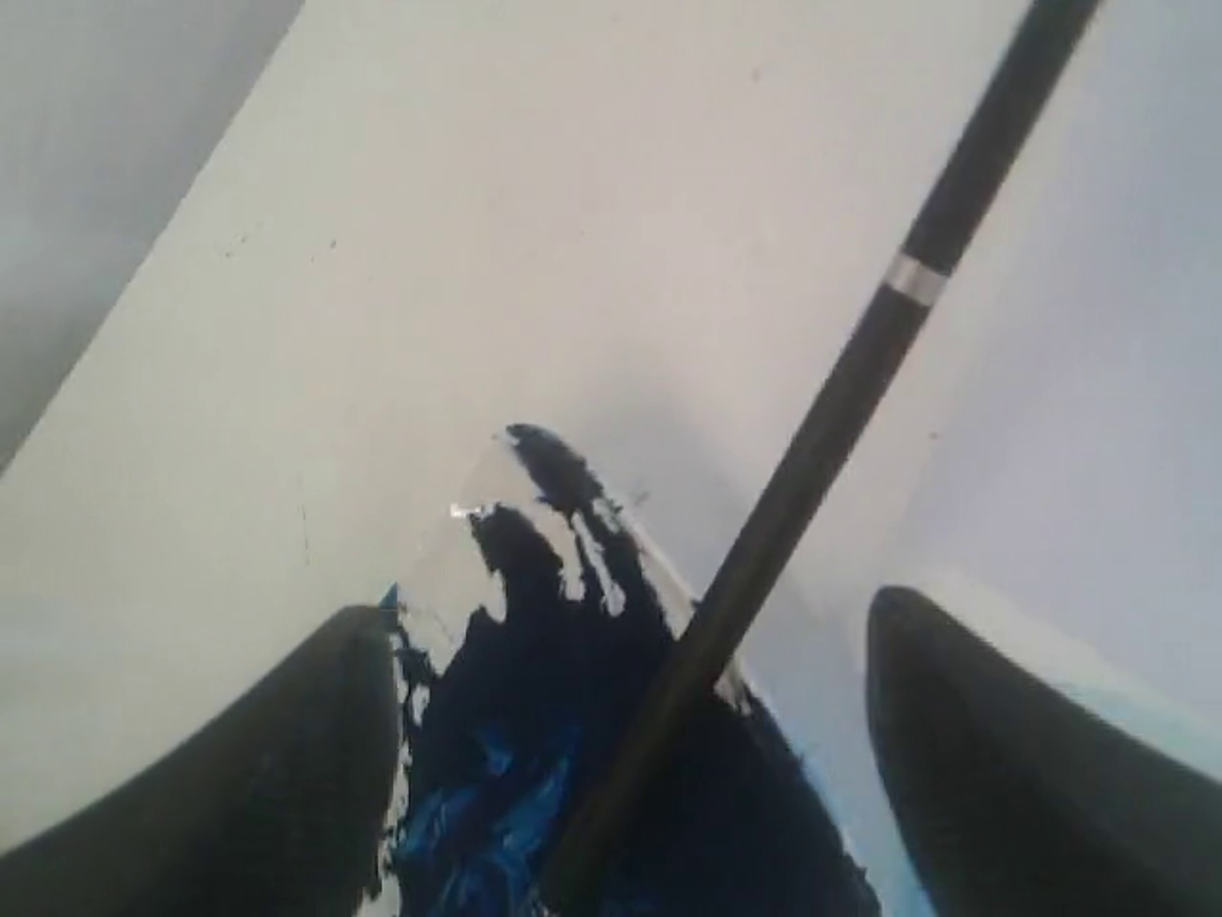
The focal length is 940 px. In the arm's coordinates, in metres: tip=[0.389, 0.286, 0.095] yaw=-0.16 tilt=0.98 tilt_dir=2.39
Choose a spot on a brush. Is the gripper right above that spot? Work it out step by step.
Brush: at (841, 402)
Spot straight below the gripper: (1003, 641)
Gap right in the image ≈ -0.032 m
Gap up in the image ≈ 0.049 m
Image right, in the arm's axes = (cos(yaw), sin(yaw)) = (cos(-0.16), sin(-0.16)) = (0.987, -0.159)
Image up, in the arm's axes = (-sin(yaw), cos(yaw)) = (0.159, 0.987)
Move = gap right × image right + gap up × image up = -0.032 × (0.987, -0.159) + 0.049 × (0.159, 0.987) = (-0.024, 0.053) m
Goal = tip + move = (0.389, 0.286) + (-0.024, 0.053) = (0.365, 0.339) m
Length of the move = √((-0.024)² + 0.053²) = 0.058 m
Lined up (within 0.02 m)? 0.058 ≥ 0.02, so no
